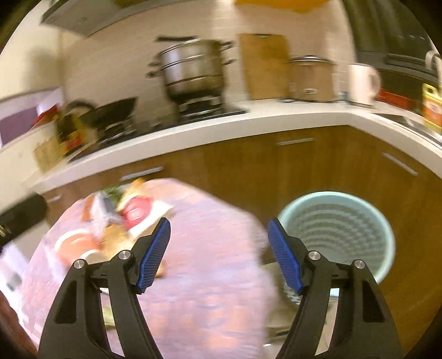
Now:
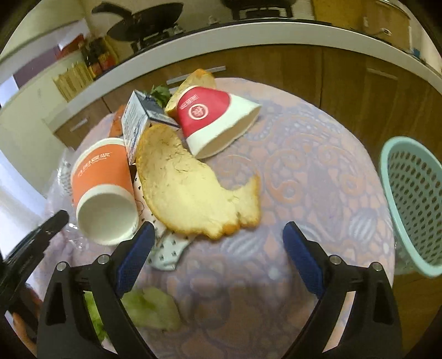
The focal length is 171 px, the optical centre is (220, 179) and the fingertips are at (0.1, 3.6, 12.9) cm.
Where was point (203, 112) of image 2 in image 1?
[137, 214]
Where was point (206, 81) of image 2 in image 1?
[143, 190]
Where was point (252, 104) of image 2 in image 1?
[168, 206]
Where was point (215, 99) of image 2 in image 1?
[145, 205]
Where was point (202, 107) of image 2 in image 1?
[137, 211]
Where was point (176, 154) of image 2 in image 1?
[121, 241]
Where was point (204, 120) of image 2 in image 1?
[137, 220]
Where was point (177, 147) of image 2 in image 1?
[123, 236]
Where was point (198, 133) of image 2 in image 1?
[134, 228]
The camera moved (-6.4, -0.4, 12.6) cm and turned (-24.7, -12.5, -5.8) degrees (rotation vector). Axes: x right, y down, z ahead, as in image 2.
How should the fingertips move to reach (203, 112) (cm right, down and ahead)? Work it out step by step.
Same point in image 1: (137, 214)
Lens distortion: too large to triangulate
Depth ≈ 16.8 cm
Right of the camera ≈ -1.8 cm
Down from the camera ≈ -7.1 cm
From the fingertips = (right, down, depth) - fingertips = (-1.8, -7.1, 16.8) - (0.1, 3.6, 12.9) = (-1.9, -10.7, 3.9) cm
Is that point where the fingertips would close? no
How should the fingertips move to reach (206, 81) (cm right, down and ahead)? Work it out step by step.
Same point in image 1: (143, 190)
Lens distortion: too large to triangulate
Depth ≈ 20.4 cm
Right of the camera ≈ -1.9 cm
Down from the camera ≈ -13.5 cm
From the fingertips = (right, down, depth) - fingertips = (-1.9, -13.5, 20.4) - (0.1, 3.6, 12.9) = (-2.0, -17.1, 7.5) cm
Is that point where the fingertips would close? no
